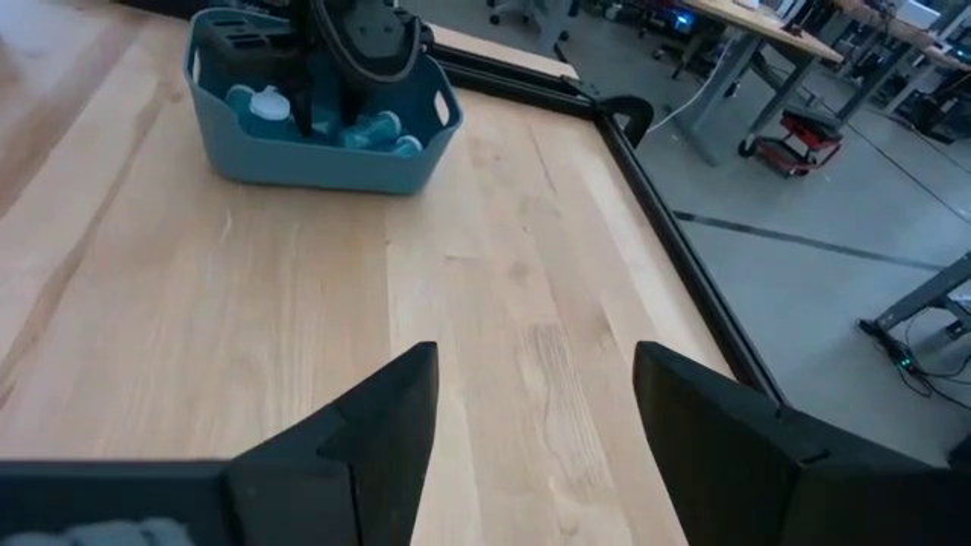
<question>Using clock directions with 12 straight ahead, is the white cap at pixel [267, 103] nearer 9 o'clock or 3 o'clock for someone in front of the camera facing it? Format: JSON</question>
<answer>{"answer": "3 o'clock"}</answer>
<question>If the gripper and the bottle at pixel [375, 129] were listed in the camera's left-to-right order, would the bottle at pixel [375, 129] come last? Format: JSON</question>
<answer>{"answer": "no"}</answer>
